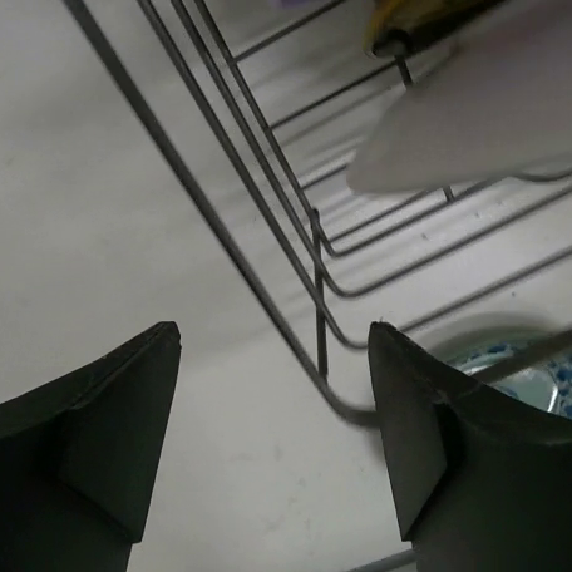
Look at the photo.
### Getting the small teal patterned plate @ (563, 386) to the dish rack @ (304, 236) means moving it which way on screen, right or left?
left

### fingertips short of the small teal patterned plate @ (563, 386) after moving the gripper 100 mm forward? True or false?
False.

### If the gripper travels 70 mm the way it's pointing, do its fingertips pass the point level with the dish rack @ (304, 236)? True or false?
False.

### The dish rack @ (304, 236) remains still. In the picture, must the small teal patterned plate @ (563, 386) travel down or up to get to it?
up

